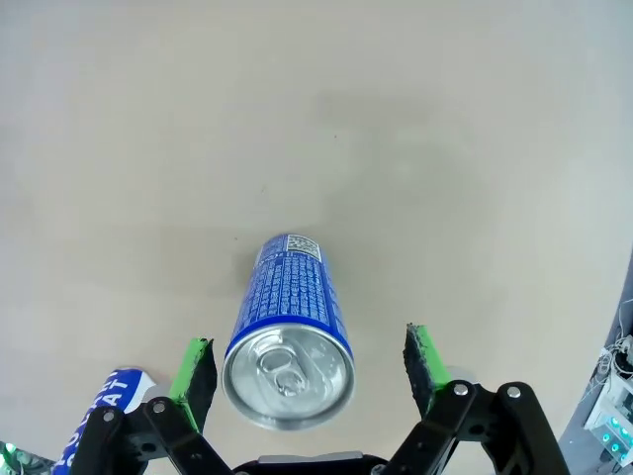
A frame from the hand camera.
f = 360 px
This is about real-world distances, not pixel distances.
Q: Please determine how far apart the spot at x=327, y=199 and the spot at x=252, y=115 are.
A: Best guess: 7.8 centimetres.
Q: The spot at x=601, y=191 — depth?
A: It's 25.4 centimetres away.
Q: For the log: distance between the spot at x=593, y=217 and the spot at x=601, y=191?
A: Somewhere around 2.6 centimetres.
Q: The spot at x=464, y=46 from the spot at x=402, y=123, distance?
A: Roughly 8.1 centimetres in a straight line.
